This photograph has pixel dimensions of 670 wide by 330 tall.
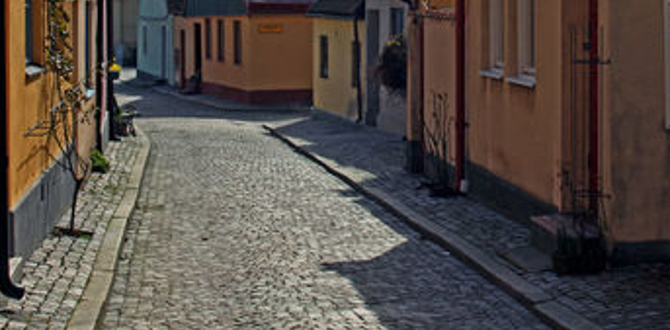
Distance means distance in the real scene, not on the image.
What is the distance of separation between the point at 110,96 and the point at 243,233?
10.6 metres

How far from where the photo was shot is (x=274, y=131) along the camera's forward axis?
26.0 m

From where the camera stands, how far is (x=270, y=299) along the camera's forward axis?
31.0 ft

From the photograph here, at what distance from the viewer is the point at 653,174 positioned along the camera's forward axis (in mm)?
9727

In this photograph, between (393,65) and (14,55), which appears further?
(393,65)

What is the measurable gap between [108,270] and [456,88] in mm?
5559

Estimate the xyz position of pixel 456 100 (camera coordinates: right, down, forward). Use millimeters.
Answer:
(1323, -704, 14592)

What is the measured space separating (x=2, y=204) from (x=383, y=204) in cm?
642

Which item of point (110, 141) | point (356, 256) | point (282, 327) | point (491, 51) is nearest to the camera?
point (282, 327)

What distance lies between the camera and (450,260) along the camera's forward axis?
1097 cm

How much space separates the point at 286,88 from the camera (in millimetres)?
34517

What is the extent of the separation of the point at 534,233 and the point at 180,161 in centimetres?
1013

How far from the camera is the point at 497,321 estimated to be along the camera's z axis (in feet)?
28.5

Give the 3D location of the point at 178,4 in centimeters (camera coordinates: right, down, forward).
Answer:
(-533, -546, 4564)

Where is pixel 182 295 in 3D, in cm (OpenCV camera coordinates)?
(-110, 94, 970)

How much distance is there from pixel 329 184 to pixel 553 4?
251 inches

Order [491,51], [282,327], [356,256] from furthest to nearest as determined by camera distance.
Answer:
[491,51]
[356,256]
[282,327]

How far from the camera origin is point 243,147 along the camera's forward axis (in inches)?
884

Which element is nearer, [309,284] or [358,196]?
[309,284]

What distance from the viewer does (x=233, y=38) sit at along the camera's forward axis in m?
36.1

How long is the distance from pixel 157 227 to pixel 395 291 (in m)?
4.04

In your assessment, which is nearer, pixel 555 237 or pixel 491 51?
pixel 555 237

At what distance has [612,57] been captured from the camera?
31.5 ft
